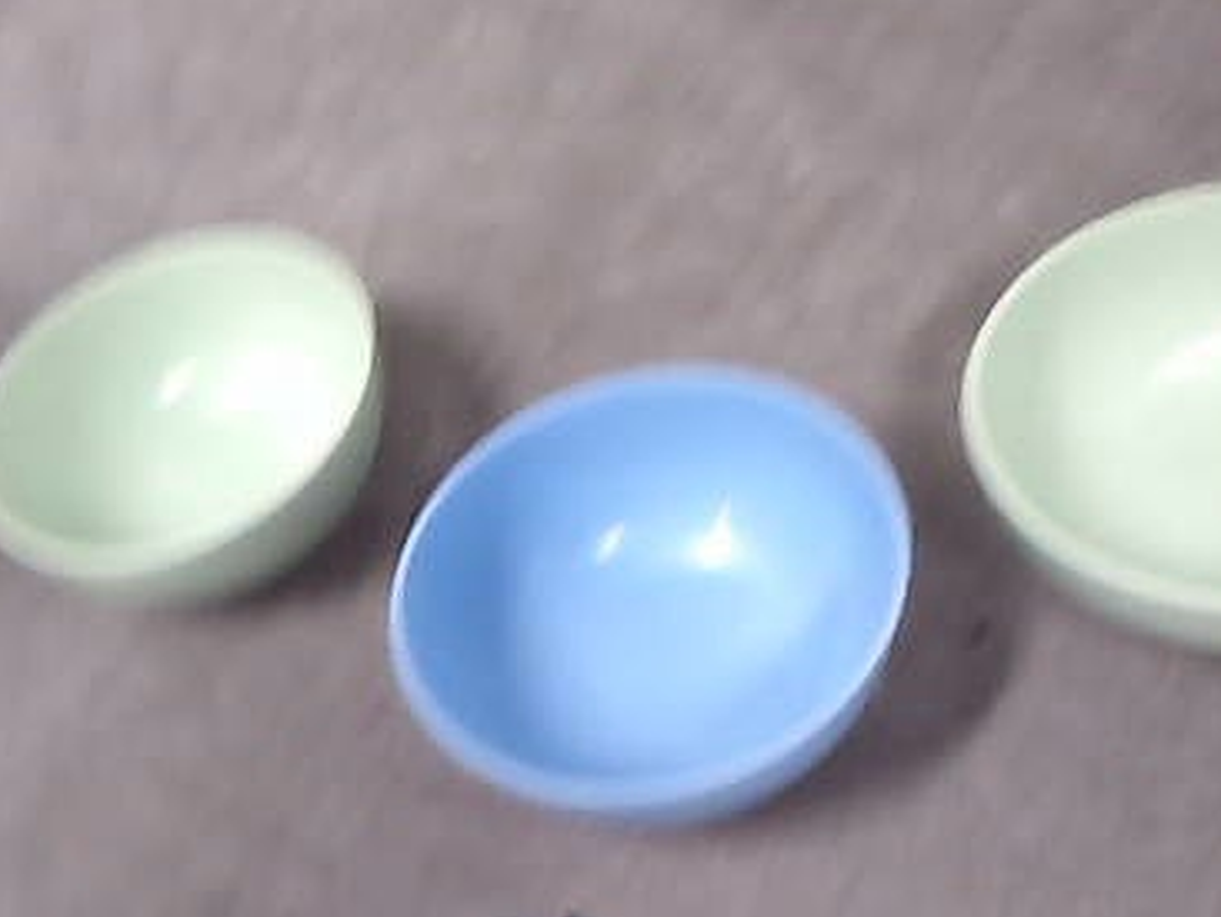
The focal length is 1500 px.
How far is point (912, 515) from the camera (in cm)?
44.6
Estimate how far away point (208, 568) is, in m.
0.449
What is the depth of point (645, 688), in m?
0.426
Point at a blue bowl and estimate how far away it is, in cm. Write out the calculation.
Location: (652, 585)
Endpoints: (404, 548), (894, 630)
Size in the image = sqrt((894 - 404)^2 + (630 - 548)^2) = 497 px
Physical size: about 13.5 cm
Depth = focal length * physical size / size in the image = 1500 * 13.5 / 497 = 40.7 cm
